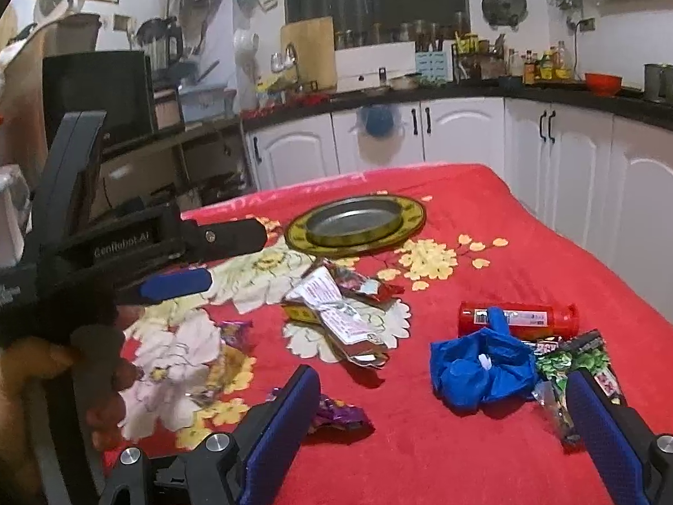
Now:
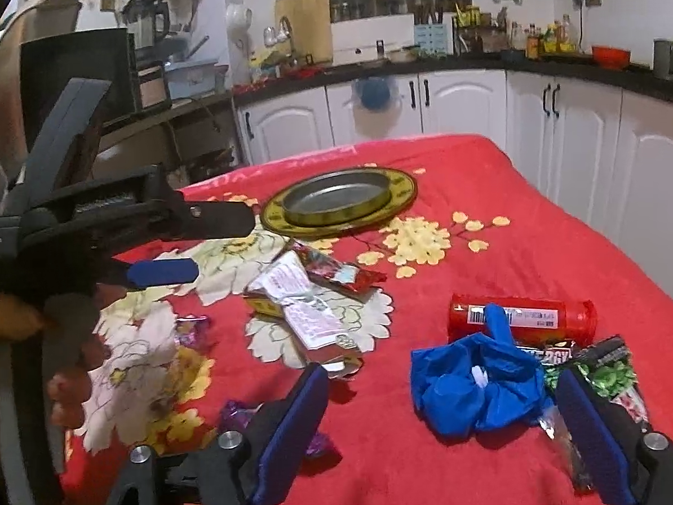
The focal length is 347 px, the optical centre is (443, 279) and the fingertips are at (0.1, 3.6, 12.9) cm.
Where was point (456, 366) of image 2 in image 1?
[466, 353]
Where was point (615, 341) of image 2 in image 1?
[593, 333]
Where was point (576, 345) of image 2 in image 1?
[562, 339]
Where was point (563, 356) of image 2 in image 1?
[551, 347]
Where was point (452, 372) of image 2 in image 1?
[464, 357]
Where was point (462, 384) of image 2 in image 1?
[471, 367]
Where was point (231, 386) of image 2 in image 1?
[274, 378]
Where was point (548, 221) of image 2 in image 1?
[541, 242]
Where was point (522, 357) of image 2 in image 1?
[518, 345]
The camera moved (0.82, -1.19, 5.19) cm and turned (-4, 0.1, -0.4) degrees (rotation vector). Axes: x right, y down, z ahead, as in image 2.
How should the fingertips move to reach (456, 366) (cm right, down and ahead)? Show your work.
Same point in image 1: (466, 353)
Lens distortion: small
Corrected for the turn = (466, 353) rotated by (4, -0.1, 0.4) degrees = (465, 328)
Parallax in y = 328 - 366 = -38 px
Pixels from centre = 328 - 279 = 49 px
Depth = (focal length * move down - pixels from centre * move ahead) / parallax = (347 * (-1.19) - 49 * 5.19) / (-38) = (-412.93 - 254.31) / (-38) = -667.24 / (-38) = 17.6 cm
Right of the camera = (x - centre x) * depth / focal length = (456 - 443) * 17.6 / 347 = 0.7 cm
Down from the camera = (y - centre y) * depth / focal length = (366 - 279) * 17.6 / 347 = 4.4 cm
Offset = (right, down, depth) - fingertips = (0.7, 4.4, 17.6) - (0.1, 3.6, 12.9) = (0.6, 0.8, 4.7) cm
Between the fingers? no
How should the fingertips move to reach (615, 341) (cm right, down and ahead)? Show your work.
Same point in image 1: (593, 333)
Lens distortion: large, but it mostly cancels out here
Corrected for the turn = (593, 333) rotated by (4, -0.1, 0.4) degrees = (591, 309)
Parallax in y = 309 - 341 = -32 px
Pixels from centre = 309 - 279 = 30 px
Depth = (focal length * move down - pixels from centre * move ahead) / parallax = (347 * (-1.19) - 30 * 5.19) / (-32) = (-412.93 - 155.7) / (-32) = -568.63 / (-32) = 17.8 cm
Right of the camera ≈ 9.8 cm
Down from the camera ≈ 3.5 cm
Offset = (right, down, depth) - fingertips = (9.8, 3.5, 17.8) - (0.1, 3.6, 12.9) = (9.7, -0.1, 4.9) cm
Between the fingers? no
